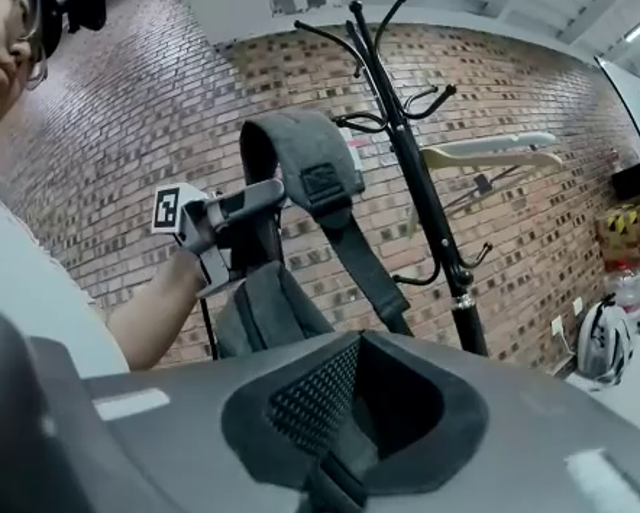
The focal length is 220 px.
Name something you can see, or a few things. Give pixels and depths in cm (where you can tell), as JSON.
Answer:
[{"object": "helmet", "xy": [603, 339]}, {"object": "rack", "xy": [409, 148], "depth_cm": 37.2}, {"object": "bag", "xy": [264, 309]}]

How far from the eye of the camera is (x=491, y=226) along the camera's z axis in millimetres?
806

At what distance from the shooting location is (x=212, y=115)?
908 millimetres

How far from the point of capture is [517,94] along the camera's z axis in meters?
0.796

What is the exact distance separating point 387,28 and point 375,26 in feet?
0.242

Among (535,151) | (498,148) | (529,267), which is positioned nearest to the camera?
(535,151)

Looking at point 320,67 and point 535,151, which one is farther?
point 320,67

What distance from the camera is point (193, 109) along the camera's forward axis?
917 millimetres

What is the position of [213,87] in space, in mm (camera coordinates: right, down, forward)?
(-594, -835, 917)

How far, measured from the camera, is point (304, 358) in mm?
88

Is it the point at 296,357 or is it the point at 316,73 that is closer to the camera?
the point at 296,357

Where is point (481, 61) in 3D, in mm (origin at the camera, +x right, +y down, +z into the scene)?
(982, -1246, 818)

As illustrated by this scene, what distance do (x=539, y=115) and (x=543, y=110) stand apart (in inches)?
3.75

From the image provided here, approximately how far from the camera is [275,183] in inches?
10.66

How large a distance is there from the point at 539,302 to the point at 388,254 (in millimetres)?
873

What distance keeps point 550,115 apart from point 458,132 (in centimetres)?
94.0

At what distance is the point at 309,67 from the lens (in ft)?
2.903

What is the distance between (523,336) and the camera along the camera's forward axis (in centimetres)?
78.0
